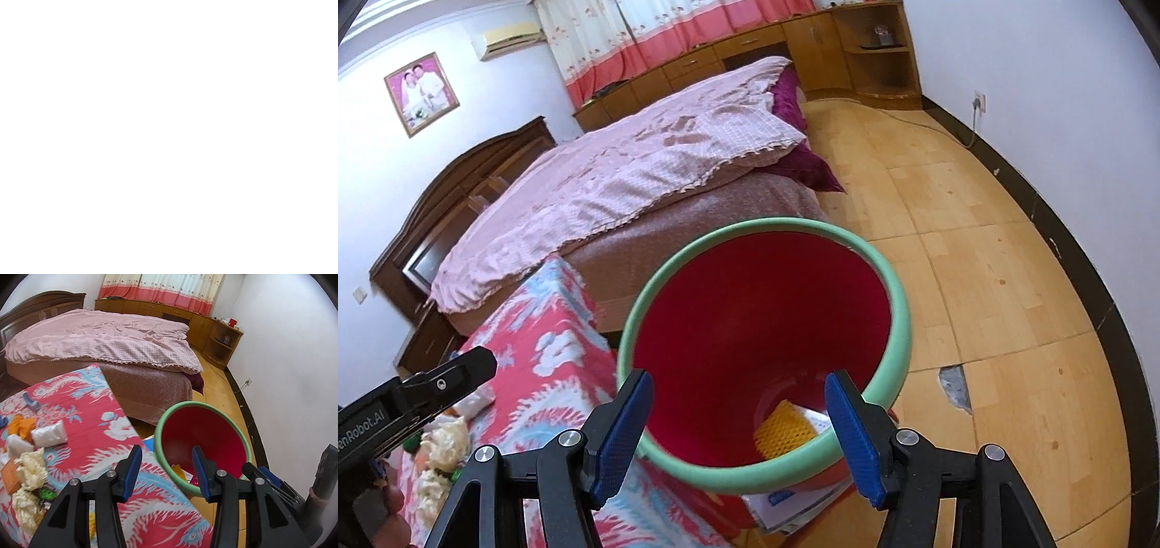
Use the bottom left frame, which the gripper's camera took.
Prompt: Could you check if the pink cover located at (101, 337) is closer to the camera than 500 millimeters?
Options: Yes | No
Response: No

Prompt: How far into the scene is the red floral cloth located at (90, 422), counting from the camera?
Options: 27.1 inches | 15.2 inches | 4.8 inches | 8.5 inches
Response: 8.5 inches

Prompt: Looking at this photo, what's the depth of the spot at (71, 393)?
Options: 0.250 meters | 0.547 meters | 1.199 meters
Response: 0.250 meters

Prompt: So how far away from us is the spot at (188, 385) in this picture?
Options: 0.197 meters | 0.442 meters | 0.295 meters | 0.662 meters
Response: 0.662 meters

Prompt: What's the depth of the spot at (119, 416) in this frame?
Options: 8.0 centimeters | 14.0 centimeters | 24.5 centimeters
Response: 24.5 centimeters

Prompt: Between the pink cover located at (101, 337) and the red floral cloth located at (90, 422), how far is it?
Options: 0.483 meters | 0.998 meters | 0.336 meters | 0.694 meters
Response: 0.694 meters

